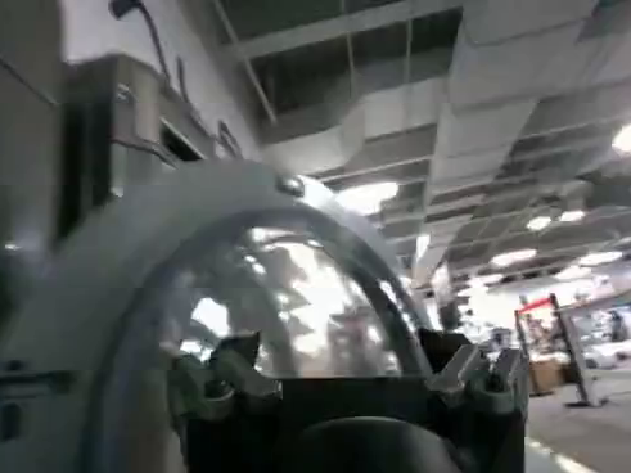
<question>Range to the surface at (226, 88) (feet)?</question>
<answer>Around 13.3 ft.</answer>
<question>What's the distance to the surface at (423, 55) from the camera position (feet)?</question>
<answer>Looks like 16.6 ft.</answer>
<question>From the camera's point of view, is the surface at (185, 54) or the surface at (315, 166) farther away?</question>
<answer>The surface at (315, 166) is further.</answer>
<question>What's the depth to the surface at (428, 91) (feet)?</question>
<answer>That's 17.0 ft.</answer>
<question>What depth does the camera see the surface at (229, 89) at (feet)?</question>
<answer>The depth is 13.6 ft.</answer>
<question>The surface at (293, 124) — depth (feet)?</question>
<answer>17.0 ft.</answer>
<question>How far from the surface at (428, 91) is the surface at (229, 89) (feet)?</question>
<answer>I'd say 8.2 ft.</answer>
